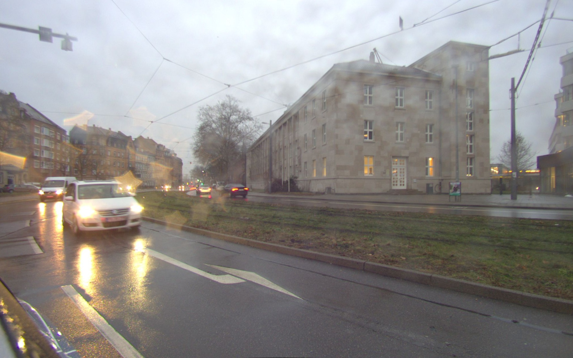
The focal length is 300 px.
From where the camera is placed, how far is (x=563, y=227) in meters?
9.22

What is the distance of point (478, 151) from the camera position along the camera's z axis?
103ft

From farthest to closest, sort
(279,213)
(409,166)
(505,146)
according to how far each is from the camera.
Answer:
1. (505,146)
2. (409,166)
3. (279,213)

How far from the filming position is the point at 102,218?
29.4ft

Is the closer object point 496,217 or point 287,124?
point 496,217

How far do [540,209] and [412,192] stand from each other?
48.9 feet

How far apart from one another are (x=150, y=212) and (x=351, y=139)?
20.6m

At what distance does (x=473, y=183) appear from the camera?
3097 centimetres

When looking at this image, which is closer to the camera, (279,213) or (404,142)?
(279,213)

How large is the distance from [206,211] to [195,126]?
42.7 m

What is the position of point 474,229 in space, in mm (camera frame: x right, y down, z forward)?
(5497, 1433, 8481)

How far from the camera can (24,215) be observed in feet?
51.3

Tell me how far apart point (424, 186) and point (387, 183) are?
437cm

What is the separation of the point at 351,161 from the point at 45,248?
2583cm

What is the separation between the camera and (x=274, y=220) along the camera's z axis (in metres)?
11.4

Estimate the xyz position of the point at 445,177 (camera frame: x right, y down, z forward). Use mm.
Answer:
(17100, -51, 31134)

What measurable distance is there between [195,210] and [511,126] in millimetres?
23238

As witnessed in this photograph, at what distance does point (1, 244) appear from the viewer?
24.7 ft

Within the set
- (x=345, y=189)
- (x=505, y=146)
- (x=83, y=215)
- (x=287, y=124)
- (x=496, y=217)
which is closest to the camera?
(x=83, y=215)

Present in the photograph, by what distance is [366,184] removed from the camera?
2973 cm

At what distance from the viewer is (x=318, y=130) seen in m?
33.8

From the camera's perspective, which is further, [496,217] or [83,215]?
[496,217]

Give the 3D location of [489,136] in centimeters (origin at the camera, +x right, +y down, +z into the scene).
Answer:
(2196, -428, 3157)
